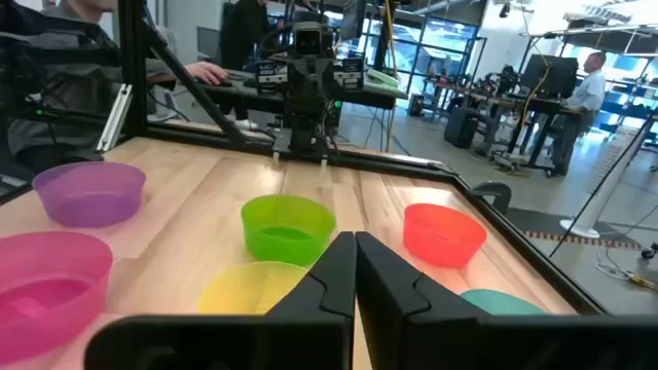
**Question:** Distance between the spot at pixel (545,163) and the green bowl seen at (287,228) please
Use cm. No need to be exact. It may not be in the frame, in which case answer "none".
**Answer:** 462 cm

